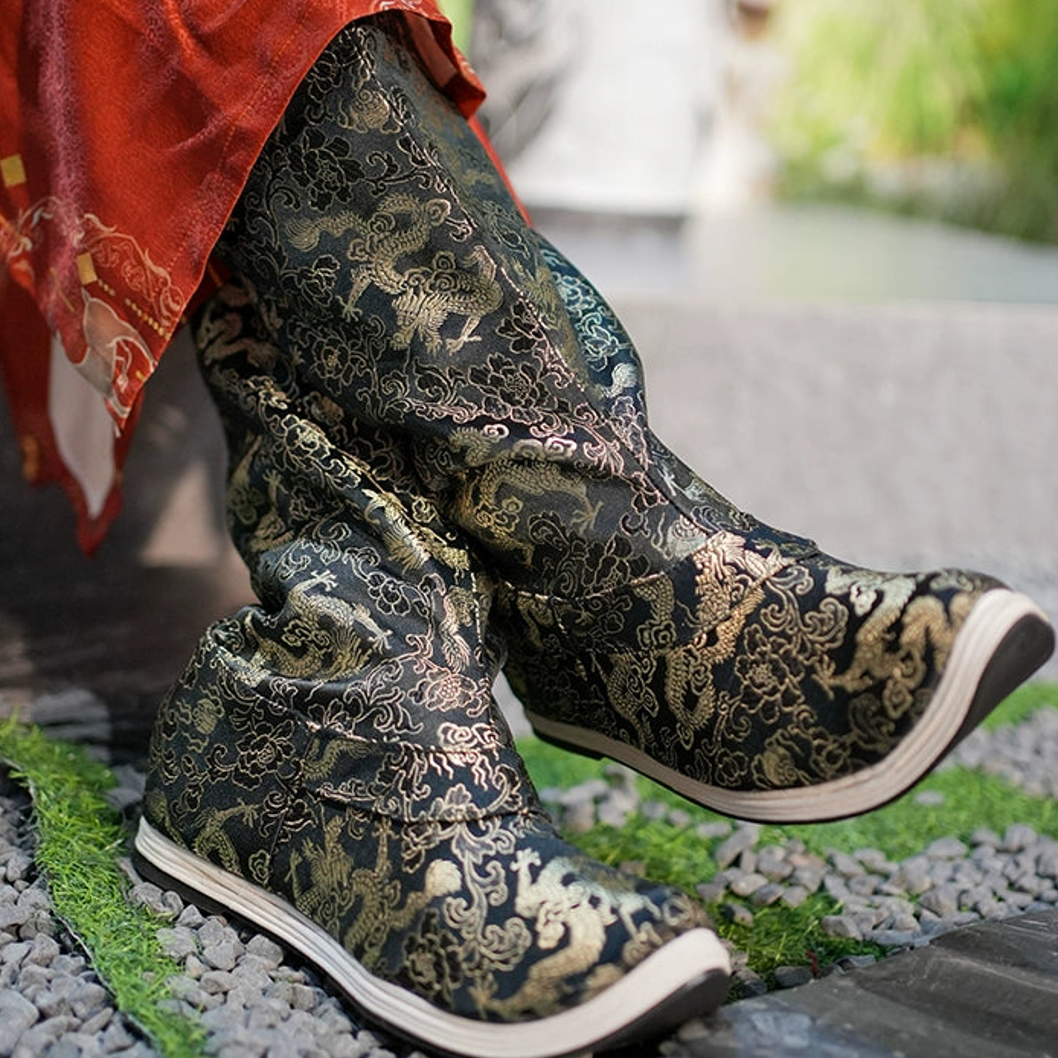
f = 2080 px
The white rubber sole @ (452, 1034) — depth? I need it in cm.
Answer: 87.2 cm.
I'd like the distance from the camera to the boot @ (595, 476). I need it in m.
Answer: 0.946 m.
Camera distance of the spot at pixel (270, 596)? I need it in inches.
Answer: 39.2 in.
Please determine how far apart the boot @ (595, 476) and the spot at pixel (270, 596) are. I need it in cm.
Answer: 17.2 cm.
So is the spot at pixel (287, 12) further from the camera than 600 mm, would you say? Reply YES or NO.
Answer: YES.
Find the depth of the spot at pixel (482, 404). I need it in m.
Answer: 0.945 m.
